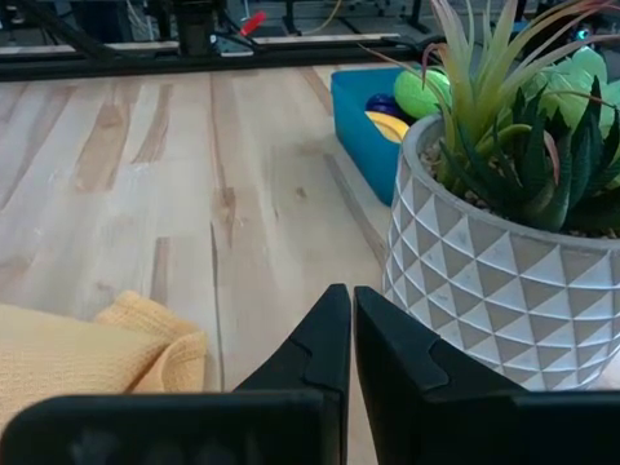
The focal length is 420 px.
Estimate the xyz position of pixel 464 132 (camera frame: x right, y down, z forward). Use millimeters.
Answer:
(65, -42, 176)

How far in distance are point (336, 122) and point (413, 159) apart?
0.971 ft

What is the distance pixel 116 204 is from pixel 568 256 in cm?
35.2

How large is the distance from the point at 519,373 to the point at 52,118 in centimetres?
57.4

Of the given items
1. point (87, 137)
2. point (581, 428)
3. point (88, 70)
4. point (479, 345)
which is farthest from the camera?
point (88, 70)

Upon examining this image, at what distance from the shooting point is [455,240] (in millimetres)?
173

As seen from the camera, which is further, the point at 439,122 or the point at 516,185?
the point at 439,122

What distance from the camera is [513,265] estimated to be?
160mm

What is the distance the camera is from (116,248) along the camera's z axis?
0.330m

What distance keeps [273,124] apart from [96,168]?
0.672ft

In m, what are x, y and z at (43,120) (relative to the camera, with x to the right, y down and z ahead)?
(-0.326, -0.137, 0.518)

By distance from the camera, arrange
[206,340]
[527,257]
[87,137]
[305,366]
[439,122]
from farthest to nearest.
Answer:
[87,137] > [206,340] > [439,122] > [527,257] > [305,366]

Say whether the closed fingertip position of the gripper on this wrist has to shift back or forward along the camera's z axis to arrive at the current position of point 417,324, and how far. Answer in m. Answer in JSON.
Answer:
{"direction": "back", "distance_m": 0.028}

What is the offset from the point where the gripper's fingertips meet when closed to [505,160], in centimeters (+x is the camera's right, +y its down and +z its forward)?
(6.6, -4.7, 5.8)

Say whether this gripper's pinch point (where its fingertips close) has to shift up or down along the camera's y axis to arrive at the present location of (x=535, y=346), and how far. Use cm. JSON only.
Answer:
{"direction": "down", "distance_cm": 3.1}

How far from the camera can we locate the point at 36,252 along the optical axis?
12.77 inches

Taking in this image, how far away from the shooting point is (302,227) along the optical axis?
0.354 m

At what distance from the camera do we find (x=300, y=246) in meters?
0.336

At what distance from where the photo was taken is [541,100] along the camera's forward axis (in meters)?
0.157

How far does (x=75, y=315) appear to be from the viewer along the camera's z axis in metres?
0.276

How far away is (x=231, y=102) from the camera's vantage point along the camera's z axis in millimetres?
576

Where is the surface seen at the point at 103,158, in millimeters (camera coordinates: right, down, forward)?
(-216, -78, 446)

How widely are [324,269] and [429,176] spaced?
147 mm

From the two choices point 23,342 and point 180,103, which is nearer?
point 23,342

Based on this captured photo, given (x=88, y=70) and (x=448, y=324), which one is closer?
(x=448, y=324)

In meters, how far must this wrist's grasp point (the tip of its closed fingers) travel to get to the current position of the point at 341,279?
0.199

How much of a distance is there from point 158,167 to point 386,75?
271mm
